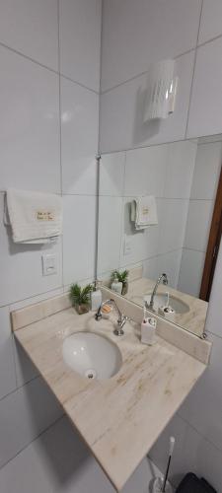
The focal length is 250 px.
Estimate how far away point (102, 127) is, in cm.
138.3
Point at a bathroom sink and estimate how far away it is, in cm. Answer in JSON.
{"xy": [92, 355], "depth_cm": 130.5}
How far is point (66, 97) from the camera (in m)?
1.231
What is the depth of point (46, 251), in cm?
131.7
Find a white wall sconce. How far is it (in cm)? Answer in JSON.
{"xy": [161, 91], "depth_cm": 101.1}
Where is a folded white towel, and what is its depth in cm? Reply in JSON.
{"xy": [34, 216], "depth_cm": 117.0}
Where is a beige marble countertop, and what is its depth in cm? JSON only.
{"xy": [114, 398], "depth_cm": 94.9}
